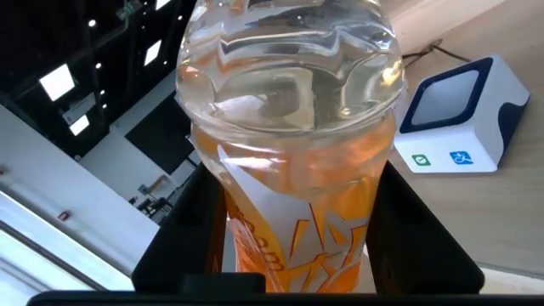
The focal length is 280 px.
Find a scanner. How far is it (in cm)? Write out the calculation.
Location: (459, 115)
Endpoints: (415, 95), (511, 140)
Size in the image = sqrt((511 - 415)^2 + (140 - 95)^2) = 106 px
Physical size ≈ 11.6 cm
Depth = focal length * physical size / size in the image = 280 * 11.6 / 106 = 30.6 cm
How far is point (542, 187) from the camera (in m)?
0.233
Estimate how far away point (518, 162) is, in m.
0.262
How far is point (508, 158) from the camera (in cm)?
27.2
